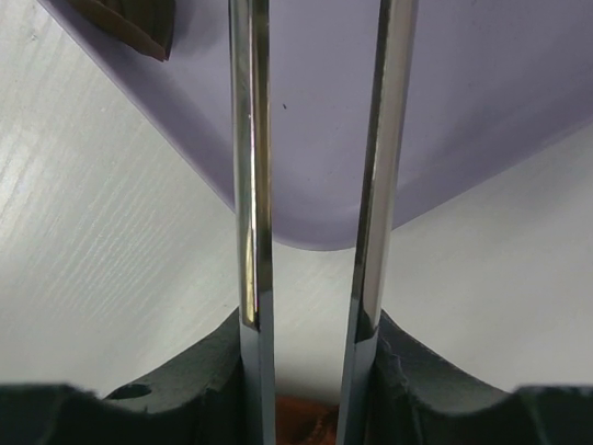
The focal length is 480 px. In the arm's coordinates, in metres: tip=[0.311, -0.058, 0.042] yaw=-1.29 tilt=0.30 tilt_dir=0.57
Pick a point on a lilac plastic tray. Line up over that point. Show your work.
Lilac plastic tray: pixel (536, 54)
Where the gripper would land: (314, 259)
Gap right in the image ≈ 0.061 m
Gap up in the image ≈ 0.069 m
Image right, in the arm's axes = (cos(yaw), sin(yaw)) = (cos(-1.29), sin(-1.29)) = (0.277, -0.961)
Image up, in the arm's axes = (-sin(yaw), cos(yaw)) = (0.961, 0.277)
Move = gap right · image right + gap up · image up = 0.061 · (0.277, -0.961) + 0.069 · (0.961, 0.277) = (0.083, -0.040) m
Goal = tip + move = (0.311, -0.058) + (0.083, -0.040) = (0.394, -0.098) m
Distance to move = √(0.083² + (-0.040)²) = 0.092 m
Lined up to begin with (within 0.02 m)? 0.092 ≥ 0.02, so no
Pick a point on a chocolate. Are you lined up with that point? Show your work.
Chocolate: pixel (129, 9)
Where the gripper would land: (314, 259)
Gap right in the image ≈ -0.045 m
Gap up in the image ≈ 0.082 m
Image right, in the arm's axes = (cos(yaw), sin(yaw)) = (cos(-1.29), sin(-1.29)) = (0.277, -0.961)
Image up, in the arm's axes = (-sin(yaw), cos(yaw)) = (0.961, 0.277)
Move = gap right · image right + gap up · image up = -0.045 · (0.277, -0.961) + 0.082 · (0.961, 0.277) = (0.066, 0.066) m
Goal = tip + move = (0.311, -0.058) + (0.066, 0.066) = (0.377, 0.008) m
Distance to move = √(0.066² + 0.066²) = 0.093 m
Lined up (within 0.02 m)? 0.093 ≥ 0.02, so no
